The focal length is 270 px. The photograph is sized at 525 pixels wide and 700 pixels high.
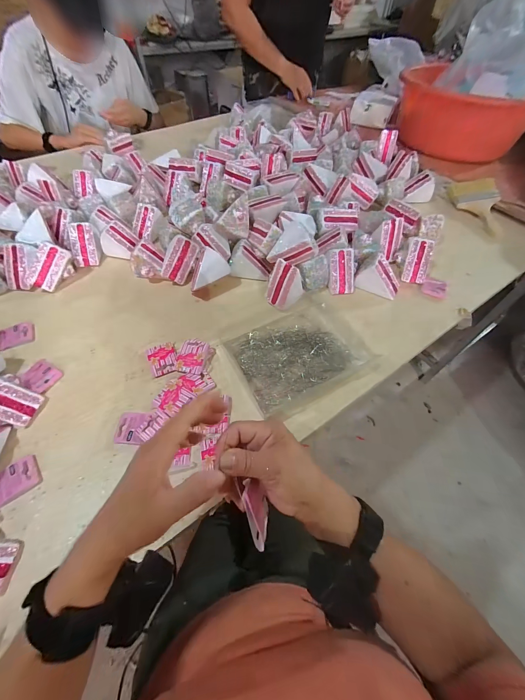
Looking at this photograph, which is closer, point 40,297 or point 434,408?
point 40,297

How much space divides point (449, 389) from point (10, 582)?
156.1cm

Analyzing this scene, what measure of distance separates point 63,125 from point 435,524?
6.317 feet

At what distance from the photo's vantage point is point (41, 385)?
421 millimetres

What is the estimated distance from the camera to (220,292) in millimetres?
566

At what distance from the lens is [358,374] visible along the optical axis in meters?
0.482

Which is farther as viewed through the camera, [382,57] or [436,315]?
[382,57]

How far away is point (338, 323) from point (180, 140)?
945 millimetres

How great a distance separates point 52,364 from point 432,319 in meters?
0.710

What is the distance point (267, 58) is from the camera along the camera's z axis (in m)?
1.086

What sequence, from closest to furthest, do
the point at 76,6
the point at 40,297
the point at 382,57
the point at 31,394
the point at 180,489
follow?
the point at 180,489
the point at 31,394
the point at 40,297
the point at 76,6
the point at 382,57

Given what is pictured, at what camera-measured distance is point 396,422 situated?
47.18 inches

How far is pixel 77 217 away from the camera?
0.606m

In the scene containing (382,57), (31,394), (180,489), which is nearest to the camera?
(180,489)

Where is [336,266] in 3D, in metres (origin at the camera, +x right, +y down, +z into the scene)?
(0.152, -0.171, 0.563)

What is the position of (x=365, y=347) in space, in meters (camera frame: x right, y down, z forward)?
(0.194, -0.005, 0.515)

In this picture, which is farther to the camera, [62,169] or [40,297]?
[62,169]

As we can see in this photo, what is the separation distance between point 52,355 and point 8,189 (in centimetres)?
50.0

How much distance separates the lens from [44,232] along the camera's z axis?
0.560 m

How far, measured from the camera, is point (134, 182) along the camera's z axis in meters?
0.735

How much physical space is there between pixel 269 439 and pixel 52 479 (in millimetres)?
305

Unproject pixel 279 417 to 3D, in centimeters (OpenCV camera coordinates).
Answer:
(2.6, 10.3, 42.0)

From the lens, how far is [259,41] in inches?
41.76
